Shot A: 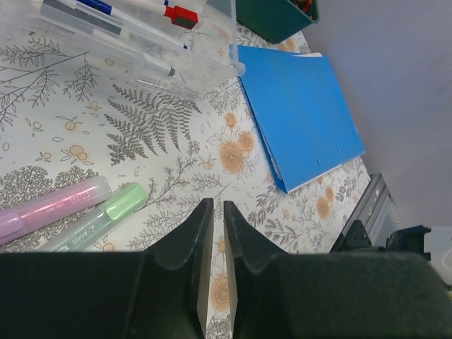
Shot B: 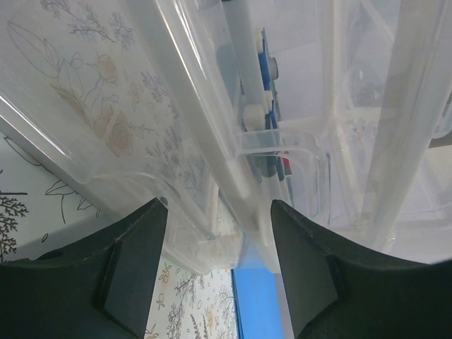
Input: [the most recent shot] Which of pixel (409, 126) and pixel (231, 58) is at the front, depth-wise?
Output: Pixel (409, 126)
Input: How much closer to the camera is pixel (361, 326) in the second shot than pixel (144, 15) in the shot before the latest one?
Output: 199 mm
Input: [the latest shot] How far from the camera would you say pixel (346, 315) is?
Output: 64 mm
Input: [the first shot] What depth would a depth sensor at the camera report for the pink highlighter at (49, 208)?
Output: 221 mm
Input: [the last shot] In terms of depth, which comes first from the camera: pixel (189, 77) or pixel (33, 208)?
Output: Pixel (189, 77)
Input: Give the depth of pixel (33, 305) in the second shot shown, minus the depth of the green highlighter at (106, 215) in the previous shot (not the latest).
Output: -198 mm
